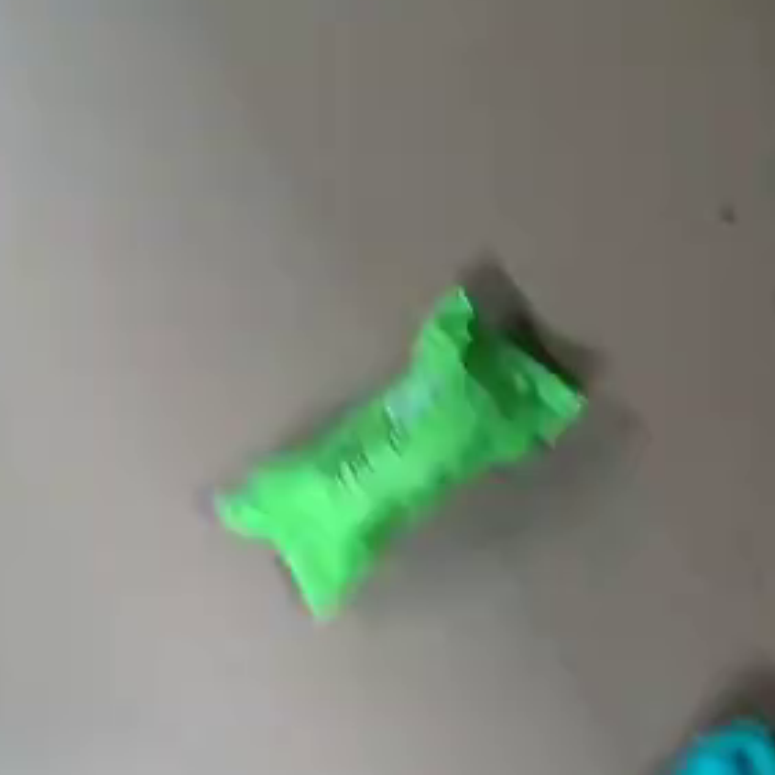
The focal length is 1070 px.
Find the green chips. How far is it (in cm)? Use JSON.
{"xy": [399, 446], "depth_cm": 35.2}
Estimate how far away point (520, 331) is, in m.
0.388
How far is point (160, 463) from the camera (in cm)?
40.7
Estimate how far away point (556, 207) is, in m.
0.381
